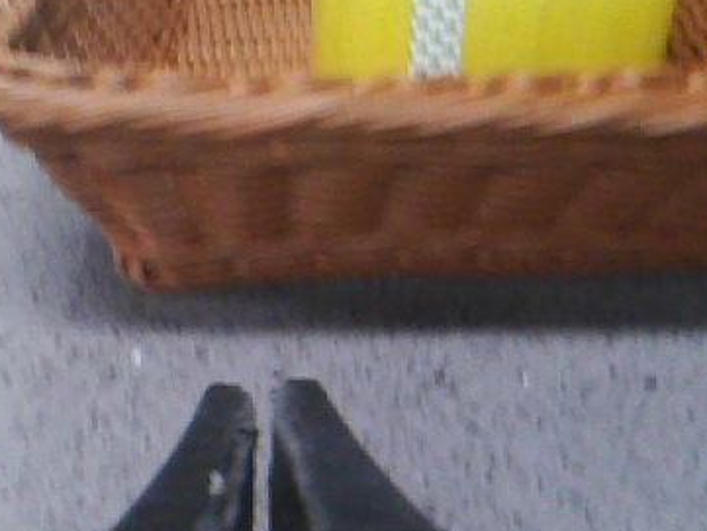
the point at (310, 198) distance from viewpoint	21.3 centimeters
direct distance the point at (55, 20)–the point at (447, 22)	10.6 centimeters
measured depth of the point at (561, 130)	19.0 centimeters
